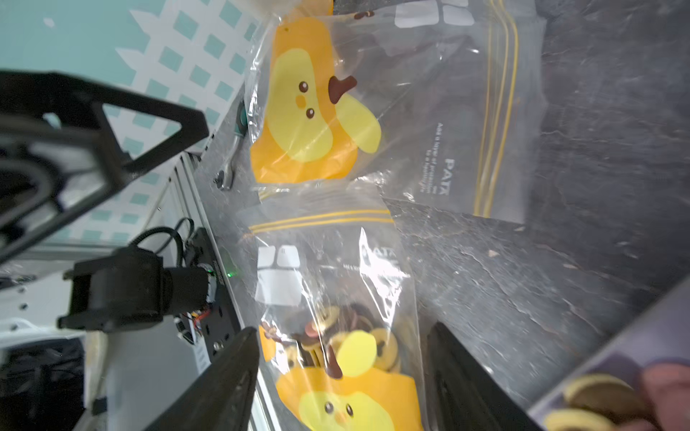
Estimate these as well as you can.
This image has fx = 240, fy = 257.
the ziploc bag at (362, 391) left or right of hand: Right
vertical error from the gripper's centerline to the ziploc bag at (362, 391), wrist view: 9.3 cm down
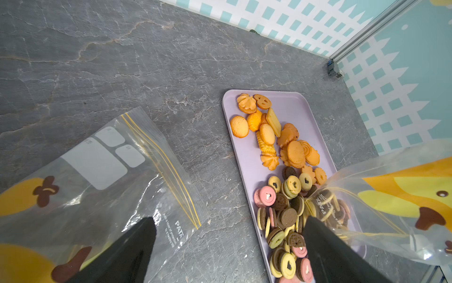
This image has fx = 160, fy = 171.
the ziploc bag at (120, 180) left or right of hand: Left
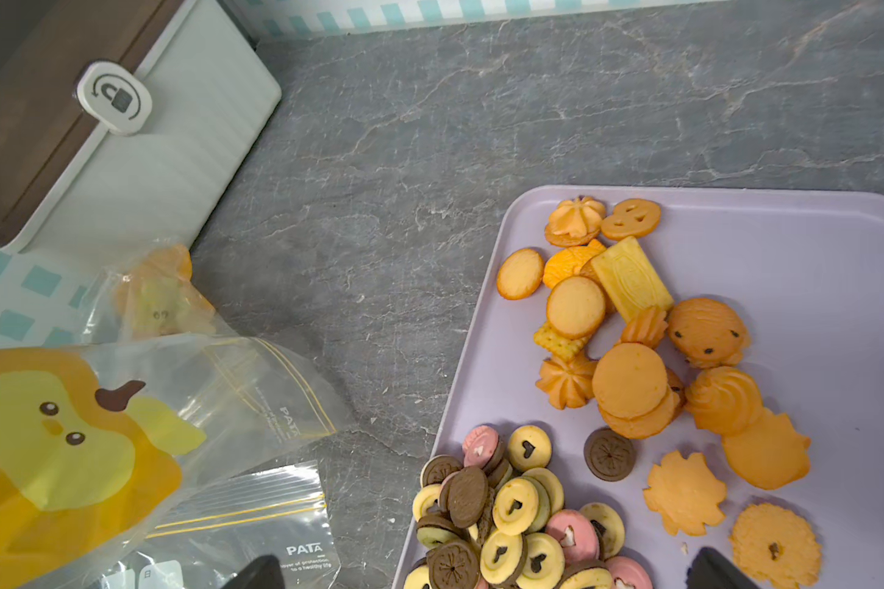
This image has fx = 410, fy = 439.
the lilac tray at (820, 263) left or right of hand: Right
